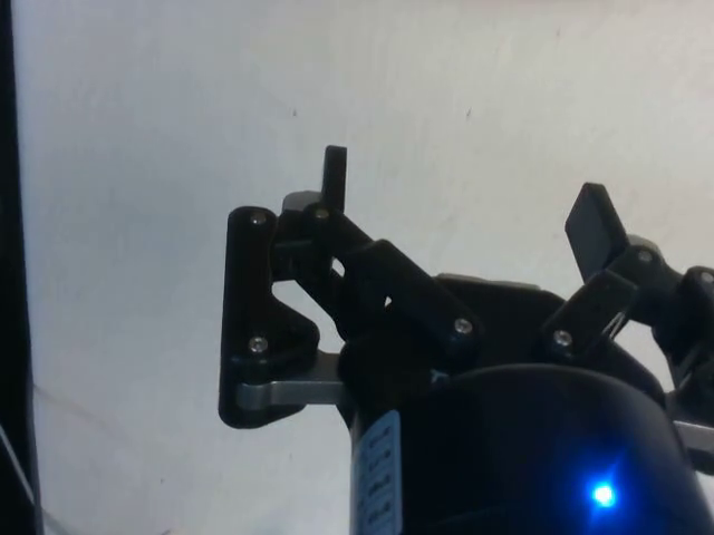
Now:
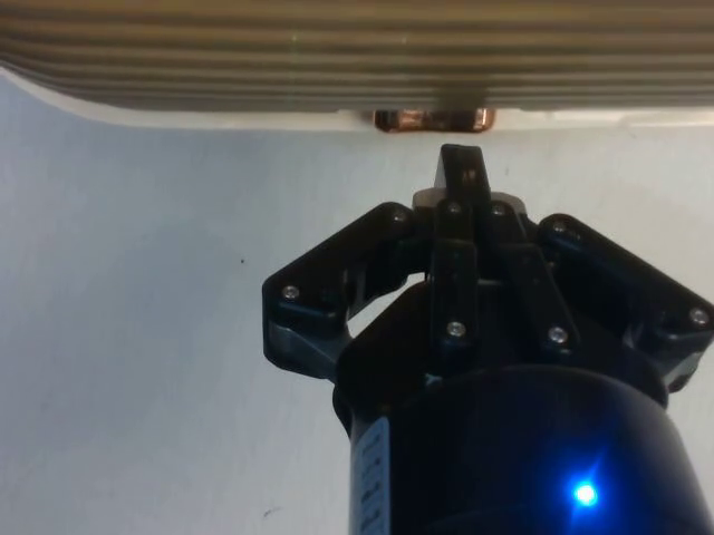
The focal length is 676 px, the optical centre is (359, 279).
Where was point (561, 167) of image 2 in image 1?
[609, 33]
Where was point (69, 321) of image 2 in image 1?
[127, 166]
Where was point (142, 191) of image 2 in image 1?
[202, 37]
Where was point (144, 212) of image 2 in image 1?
[203, 59]
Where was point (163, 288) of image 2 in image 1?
[217, 137]
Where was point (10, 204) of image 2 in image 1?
[76, 44]
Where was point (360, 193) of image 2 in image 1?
[413, 50]
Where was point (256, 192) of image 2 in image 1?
[311, 44]
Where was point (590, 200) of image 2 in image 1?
[633, 68]
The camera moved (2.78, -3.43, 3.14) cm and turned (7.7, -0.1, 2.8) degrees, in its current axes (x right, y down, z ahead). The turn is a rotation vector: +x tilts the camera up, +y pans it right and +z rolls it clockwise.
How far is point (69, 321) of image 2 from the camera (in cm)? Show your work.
In image 1: (127, 166)
Lens distortion: small
Corrected for the turn = (127, 166) rotated by (-7.7, 0.1, -2.8) degrees = (128, 269)
Parallax in x = 128 - 69 = 59 px
Pixels from centre = 128 - 359 = -231 px
Depth = (focal length * move right - pixels from centre * move ahead) / parallax = (676 * 2.78 - (-231) * 3.14) / 59 = (1879.28 - (-725.34)) / 59 = 2604.62 / 59 = 44.1 cm
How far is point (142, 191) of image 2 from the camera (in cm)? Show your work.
In image 1: (202, 37)
Lens distortion: small
Corrected for the turn = (202, 37) rotated by (-7.7, 0.1, -2.8) degrees = (200, 143)
Parallax in x = 200 - 142 = 58 px
Pixels from centre = 200 - 359 = -159 px
Depth = (focal length * move right - pixels from centre * move ahead) / parallax = (676 * 2.78 - (-159) * 3.14) / 58 = (1879.28 - (-499.26)) / 58 = 2378.54 / 58 = 41.0 cm
